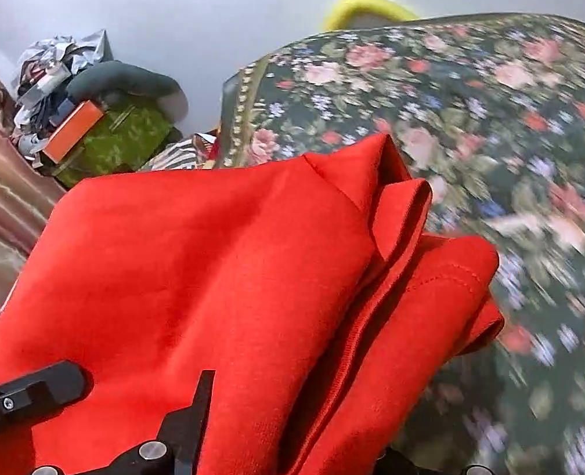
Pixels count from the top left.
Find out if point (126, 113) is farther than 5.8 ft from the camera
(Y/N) N
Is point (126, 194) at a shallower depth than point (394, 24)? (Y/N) Y
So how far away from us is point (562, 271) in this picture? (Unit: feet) Point (562, 271) sits about 0.6 ft away.
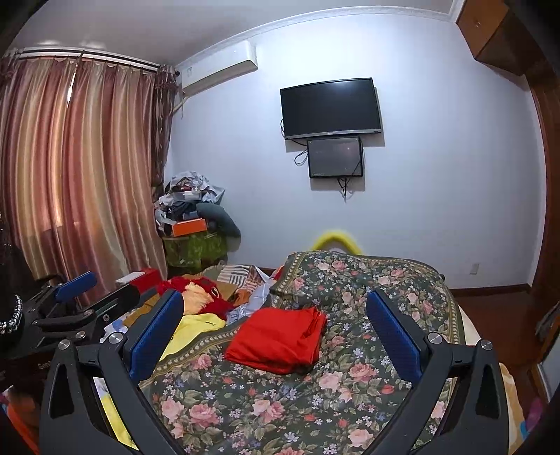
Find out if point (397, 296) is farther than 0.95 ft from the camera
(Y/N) Y
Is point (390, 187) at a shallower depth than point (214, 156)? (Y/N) Y
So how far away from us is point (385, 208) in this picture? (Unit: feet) Point (385, 208) sits about 4.7 ft away.
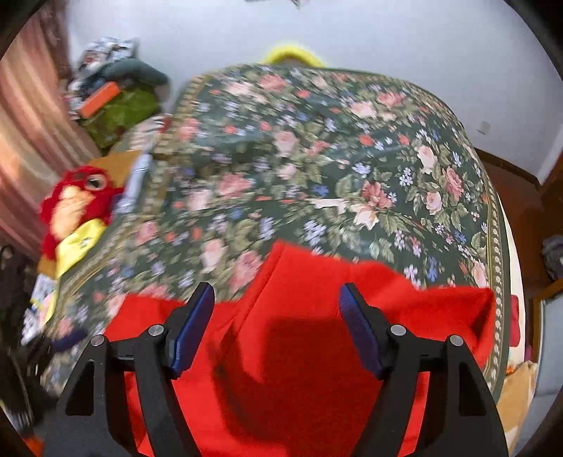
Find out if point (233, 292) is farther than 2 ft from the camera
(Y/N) N
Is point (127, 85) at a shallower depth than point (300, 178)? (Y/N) N
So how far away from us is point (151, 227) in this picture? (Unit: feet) Point (151, 227) sits about 1.3 ft away.
